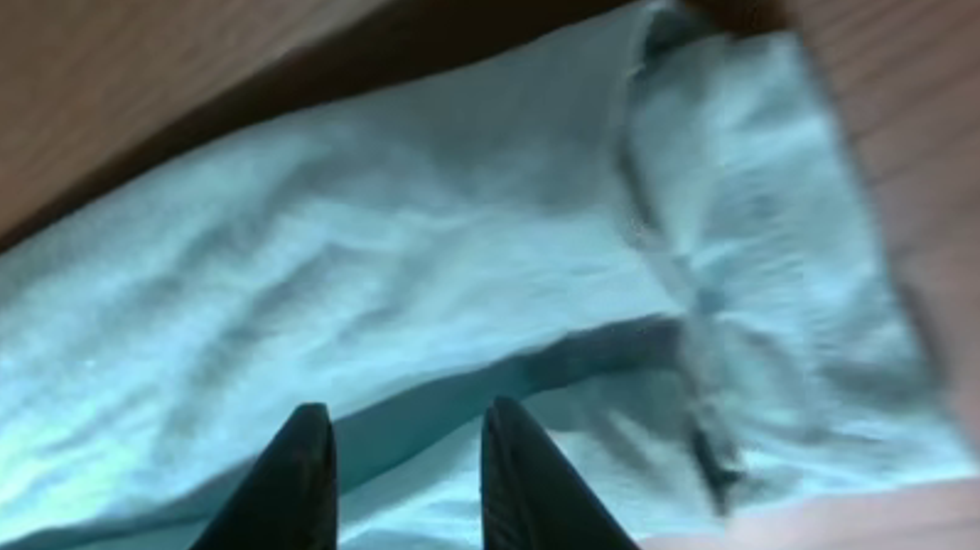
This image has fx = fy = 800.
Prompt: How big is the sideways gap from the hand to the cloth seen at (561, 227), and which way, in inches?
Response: 1.1 in right.

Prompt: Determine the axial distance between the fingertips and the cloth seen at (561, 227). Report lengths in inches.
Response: 2.1 in.

